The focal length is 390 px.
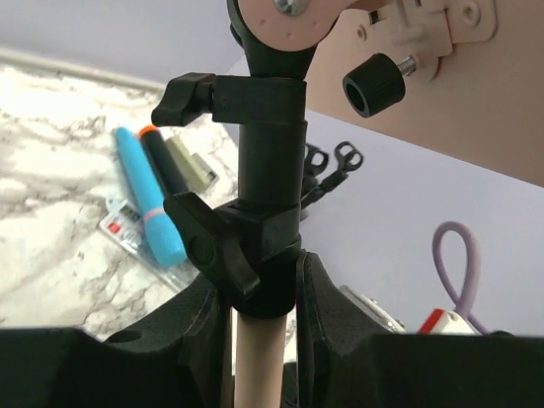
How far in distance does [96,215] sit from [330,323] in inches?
17.99

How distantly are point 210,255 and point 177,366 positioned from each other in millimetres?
46

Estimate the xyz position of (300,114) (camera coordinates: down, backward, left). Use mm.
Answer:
(-26, -111, -8)

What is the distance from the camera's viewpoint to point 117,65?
687 millimetres

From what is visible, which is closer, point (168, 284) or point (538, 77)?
point (538, 77)

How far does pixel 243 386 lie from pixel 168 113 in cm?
10.5

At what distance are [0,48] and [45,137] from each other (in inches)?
5.94

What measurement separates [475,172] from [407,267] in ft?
0.70

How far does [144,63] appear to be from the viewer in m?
0.72

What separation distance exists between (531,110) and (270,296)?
9.7 centimetres

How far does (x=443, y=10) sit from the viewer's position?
0.11 meters

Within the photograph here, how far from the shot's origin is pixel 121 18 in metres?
0.61

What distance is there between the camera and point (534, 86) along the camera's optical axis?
10.3 cm

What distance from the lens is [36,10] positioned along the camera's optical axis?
0.52 meters

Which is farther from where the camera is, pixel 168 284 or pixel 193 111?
pixel 168 284

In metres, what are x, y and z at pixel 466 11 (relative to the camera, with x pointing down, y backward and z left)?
(-0.055, -0.108, -0.055)

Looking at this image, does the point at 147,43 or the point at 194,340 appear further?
the point at 147,43

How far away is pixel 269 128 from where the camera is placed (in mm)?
112

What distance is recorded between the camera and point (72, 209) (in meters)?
0.46

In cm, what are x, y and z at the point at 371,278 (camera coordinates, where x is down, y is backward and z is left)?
(14.9, -76.9, -20.1)

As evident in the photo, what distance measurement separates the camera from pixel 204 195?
66.5 centimetres

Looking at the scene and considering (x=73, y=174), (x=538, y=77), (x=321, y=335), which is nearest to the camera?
(x=321, y=335)

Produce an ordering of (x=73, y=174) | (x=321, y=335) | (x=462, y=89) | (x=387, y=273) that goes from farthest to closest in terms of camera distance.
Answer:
(x=387, y=273)
(x=73, y=174)
(x=462, y=89)
(x=321, y=335)
